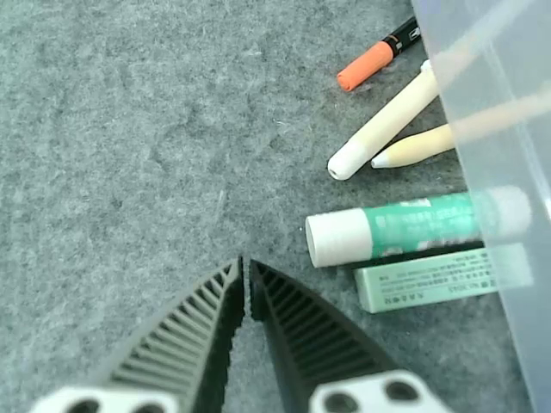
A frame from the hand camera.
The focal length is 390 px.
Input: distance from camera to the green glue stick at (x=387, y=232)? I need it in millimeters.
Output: 138 millimeters.
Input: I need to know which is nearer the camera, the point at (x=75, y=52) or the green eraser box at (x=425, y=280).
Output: Should be the green eraser box at (x=425, y=280).
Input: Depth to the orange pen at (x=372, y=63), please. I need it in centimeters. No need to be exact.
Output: The orange pen at (x=372, y=63) sits about 17 centimeters away.
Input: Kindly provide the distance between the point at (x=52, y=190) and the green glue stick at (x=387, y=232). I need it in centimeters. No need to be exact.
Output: It comes to 14 centimeters.
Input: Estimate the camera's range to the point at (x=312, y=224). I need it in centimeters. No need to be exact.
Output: It's roughly 14 centimeters from the lens.
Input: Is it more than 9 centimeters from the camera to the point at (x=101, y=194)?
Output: yep
